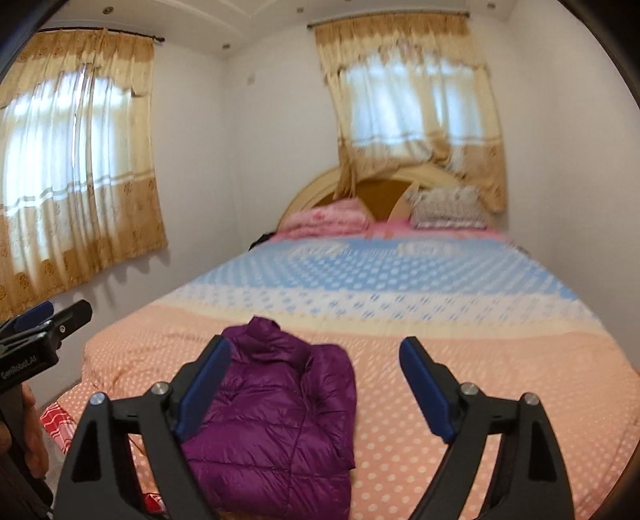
Find which of the surface at 299,207 and the surface at 125,385 lies farther from the camera. The surface at 299,207 sits farther back.
the depth at the surface at 429,193? Roughly 5.4 feet from the viewpoint.
how far away is the surface at 407,443 from the camera in this shot The depth is 0.8 feet.
dist the surface at 429,193 to the surface at 407,443? About 5.9 feet apart.
